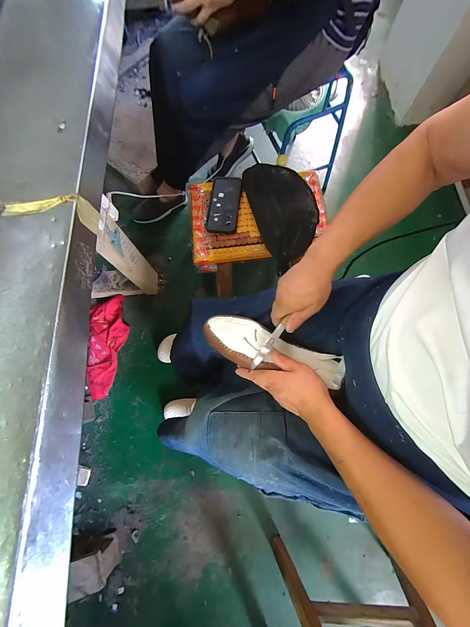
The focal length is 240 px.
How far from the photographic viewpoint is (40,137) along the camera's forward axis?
399 mm

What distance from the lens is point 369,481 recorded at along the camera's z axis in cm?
28.2

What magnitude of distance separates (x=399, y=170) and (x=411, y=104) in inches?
56.09

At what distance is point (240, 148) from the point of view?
3.739 ft

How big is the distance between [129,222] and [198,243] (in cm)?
76.1

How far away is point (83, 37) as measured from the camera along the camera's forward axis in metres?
0.517

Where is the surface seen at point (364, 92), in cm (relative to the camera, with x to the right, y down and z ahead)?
(85.3, -145.5, 155.9)

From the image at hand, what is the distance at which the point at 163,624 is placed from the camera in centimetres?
77.4

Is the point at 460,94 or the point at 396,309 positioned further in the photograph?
the point at 460,94

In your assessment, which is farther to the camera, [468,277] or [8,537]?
[8,537]

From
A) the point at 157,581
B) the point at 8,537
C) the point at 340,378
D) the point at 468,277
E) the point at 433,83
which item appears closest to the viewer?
the point at 468,277

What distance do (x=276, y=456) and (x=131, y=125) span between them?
64.75 inches

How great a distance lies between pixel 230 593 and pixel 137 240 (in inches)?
55.28

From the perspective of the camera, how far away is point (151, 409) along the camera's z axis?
954 millimetres

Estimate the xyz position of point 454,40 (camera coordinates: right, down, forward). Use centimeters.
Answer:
(89.2, -111.0, 96.3)

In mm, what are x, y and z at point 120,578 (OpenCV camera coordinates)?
(-389, 899, 804)

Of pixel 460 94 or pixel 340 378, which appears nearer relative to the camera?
pixel 340 378

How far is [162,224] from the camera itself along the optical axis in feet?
3.917

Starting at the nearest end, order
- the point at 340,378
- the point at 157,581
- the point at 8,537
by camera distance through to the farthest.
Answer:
1. the point at 8,537
2. the point at 340,378
3. the point at 157,581

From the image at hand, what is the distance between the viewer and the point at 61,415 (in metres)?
0.295

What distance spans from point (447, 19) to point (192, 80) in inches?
47.40

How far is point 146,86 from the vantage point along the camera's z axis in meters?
1.373

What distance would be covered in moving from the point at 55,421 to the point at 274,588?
96.9 centimetres
